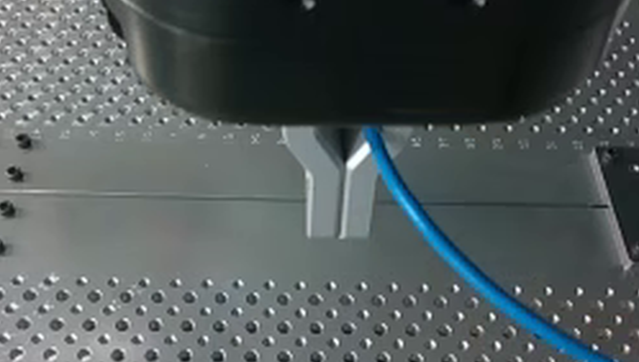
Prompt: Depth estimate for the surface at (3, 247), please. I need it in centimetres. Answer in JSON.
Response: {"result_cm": 49.8}

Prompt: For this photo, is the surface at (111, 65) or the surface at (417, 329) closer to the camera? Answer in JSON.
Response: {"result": "surface at (417, 329)"}

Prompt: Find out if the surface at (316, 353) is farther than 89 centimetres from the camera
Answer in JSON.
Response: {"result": false}

